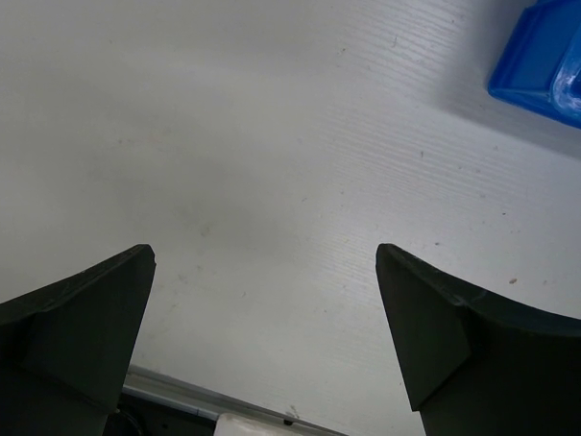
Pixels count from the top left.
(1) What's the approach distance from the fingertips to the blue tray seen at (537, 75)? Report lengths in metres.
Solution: 0.100 m
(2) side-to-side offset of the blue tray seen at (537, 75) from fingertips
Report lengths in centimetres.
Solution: right: 14.6 cm
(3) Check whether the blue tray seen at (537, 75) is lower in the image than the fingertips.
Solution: no
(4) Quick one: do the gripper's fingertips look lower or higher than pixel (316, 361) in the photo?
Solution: higher
